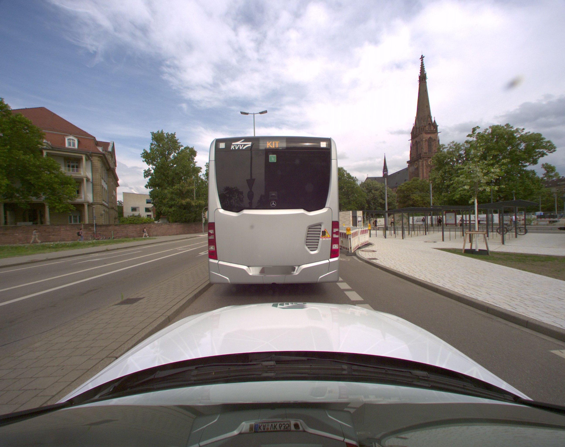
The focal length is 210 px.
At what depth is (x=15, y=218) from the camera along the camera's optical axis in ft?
109

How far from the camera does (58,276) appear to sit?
7.69 m

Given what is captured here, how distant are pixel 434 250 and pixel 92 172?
172 ft

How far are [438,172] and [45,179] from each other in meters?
73.1

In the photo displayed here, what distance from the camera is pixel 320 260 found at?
13.0 ft

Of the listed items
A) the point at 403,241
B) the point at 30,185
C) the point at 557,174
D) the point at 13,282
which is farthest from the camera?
the point at 557,174

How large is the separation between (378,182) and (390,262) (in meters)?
76.5

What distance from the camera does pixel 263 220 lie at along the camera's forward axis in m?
3.93

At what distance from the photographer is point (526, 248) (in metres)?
11.1

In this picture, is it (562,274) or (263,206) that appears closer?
(263,206)

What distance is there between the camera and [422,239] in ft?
53.7

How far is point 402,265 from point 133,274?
894 cm

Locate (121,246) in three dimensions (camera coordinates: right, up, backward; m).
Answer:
(-15.31, -2.22, -19.69)

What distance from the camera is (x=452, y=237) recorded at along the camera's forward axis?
17.2m

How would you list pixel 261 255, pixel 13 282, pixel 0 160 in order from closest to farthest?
pixel 261 255 → pixel 13 282 → pixel 0 160

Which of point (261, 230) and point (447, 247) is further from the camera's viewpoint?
point (447, 247)

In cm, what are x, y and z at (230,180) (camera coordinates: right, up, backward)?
(-104, 75, -391)

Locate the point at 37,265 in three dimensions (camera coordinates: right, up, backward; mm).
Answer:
(-12949, -2220, -10991)

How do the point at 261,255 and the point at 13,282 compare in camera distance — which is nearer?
the point at 261,255

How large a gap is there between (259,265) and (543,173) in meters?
65.2

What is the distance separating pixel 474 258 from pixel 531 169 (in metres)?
56.2

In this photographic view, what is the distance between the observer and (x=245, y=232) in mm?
3958

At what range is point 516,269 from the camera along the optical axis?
20.2ft
